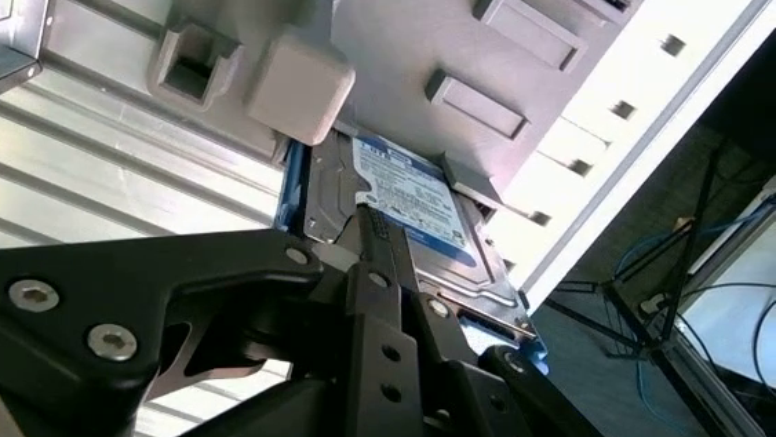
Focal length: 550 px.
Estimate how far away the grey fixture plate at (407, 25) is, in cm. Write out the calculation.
Real span ≈ 22.5 cm
Edge pixels: (172, 9), (582, 80)
Span in the image = √((582 - 172)² + (80 - 9)²) = 416 px
Distance from the camera = focal length × real span / span in the image = 550 × 22.5 / 416 = 29.7 cm
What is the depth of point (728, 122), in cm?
111.3
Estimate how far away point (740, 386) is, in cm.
142.0
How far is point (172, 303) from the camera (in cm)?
8.8
